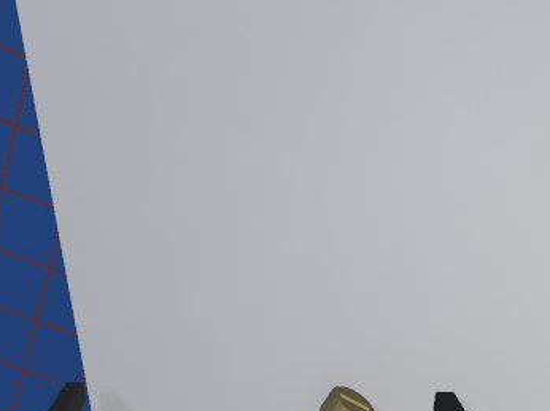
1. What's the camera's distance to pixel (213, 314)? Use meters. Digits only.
0.148
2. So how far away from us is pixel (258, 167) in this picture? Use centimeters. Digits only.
13.8
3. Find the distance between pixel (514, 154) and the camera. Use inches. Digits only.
5.4
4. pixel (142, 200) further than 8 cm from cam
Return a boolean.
true
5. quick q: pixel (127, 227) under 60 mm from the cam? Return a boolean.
false
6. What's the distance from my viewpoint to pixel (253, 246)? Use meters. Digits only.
0.143
